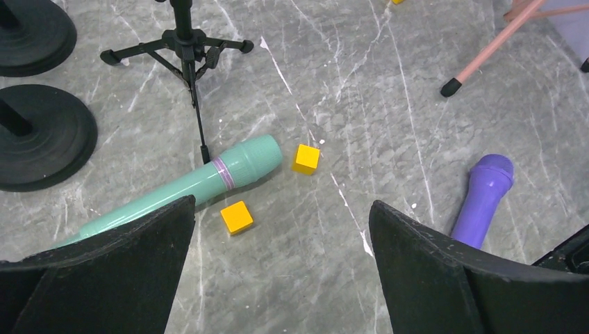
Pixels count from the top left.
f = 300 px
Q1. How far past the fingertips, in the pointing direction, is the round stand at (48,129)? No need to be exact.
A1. 13 cm

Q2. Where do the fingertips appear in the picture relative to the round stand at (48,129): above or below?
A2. below

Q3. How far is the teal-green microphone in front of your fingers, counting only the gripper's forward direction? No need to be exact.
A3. 12 cm

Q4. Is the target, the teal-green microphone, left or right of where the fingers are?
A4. left

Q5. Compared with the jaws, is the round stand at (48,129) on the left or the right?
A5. left

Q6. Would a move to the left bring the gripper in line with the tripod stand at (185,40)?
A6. yes

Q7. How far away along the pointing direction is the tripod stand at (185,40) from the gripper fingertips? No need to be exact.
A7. 19 cm

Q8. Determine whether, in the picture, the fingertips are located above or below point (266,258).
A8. above

